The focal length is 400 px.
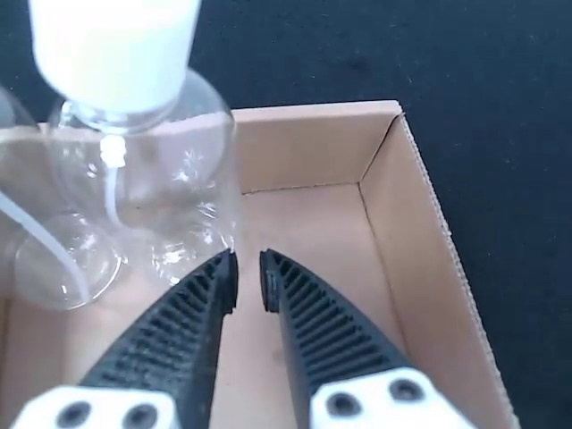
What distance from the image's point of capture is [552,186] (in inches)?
8.18

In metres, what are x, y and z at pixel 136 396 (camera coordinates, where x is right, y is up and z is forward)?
(-0.027, -0.034, 0.075)

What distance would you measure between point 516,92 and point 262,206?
164 mm

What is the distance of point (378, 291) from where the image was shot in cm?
18.1

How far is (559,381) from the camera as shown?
16.5cm

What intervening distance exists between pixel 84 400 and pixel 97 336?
3.68 inches

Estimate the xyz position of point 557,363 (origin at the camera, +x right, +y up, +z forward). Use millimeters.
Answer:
(115, -64, 168)

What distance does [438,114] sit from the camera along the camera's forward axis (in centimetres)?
22.1

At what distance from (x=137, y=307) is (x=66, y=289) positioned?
2.9 cm

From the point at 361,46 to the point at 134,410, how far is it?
222 millimetres

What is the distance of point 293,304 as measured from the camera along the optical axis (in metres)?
0.10

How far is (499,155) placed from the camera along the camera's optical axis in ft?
0.70

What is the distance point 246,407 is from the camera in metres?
0.16

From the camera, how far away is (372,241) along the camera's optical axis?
0.19 metres

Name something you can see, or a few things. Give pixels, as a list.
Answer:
- capped bottle (135, 171)

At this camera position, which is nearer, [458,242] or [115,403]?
[115,403]

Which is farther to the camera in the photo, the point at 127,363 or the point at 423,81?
the point at 423,81
